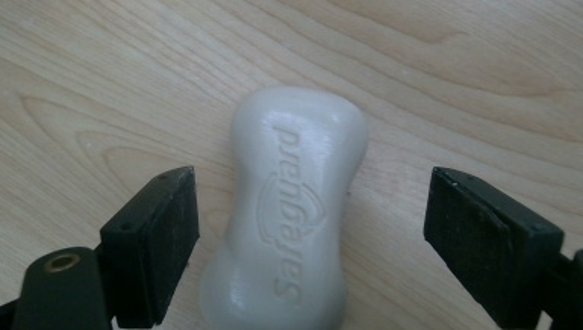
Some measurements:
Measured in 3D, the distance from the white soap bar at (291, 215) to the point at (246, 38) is 8.8 centimeters.
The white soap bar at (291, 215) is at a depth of 10.6 centimeters.
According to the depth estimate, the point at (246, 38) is 15.0 centimeters from the camera.
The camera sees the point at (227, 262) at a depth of 10.6 centimeters.
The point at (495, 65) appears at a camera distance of 14.9 centimeters.
